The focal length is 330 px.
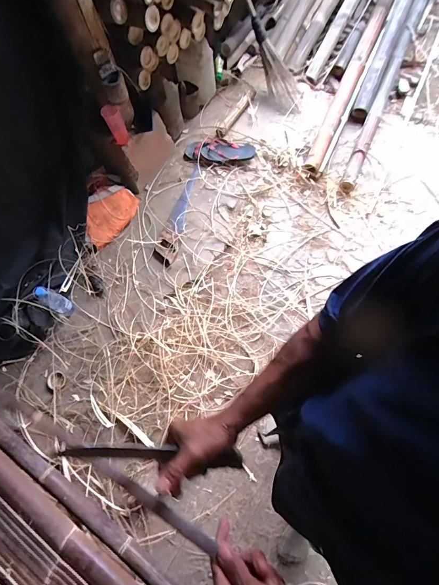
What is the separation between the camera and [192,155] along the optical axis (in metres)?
1.638

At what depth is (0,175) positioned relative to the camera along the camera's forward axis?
1248 millimetres

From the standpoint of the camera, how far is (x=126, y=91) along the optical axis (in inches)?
50.98

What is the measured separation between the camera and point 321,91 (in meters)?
1.766

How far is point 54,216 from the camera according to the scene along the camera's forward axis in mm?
1427

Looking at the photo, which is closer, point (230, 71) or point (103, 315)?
point (103, 315)

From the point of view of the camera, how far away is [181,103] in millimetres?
1618

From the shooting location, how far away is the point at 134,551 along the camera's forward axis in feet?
3.453

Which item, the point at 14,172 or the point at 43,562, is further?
the point at 14,172

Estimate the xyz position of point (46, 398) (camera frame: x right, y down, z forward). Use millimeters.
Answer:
(-712, 434, 1344)

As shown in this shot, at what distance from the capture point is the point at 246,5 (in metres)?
1.493

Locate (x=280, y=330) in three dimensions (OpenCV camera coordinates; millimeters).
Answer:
(249, 159, 1381)

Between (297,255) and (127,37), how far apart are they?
3.420 ft

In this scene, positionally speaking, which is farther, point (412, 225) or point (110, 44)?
point (412, 225)

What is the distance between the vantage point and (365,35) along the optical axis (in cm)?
189.1

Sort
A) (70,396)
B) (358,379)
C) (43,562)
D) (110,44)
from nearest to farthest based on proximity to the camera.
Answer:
(358,379), (43,562), (110,44), (70,396)

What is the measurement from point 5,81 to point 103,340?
978mm

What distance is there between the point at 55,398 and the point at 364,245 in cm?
146.2

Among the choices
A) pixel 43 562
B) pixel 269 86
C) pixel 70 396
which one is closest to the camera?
pixel 43 562

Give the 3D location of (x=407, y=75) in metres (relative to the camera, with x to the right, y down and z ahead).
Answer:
(0.983, -1.139, 1.800)

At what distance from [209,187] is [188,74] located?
1.746 ft

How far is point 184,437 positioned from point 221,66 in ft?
5.916

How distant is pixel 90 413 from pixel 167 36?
150.9 cm
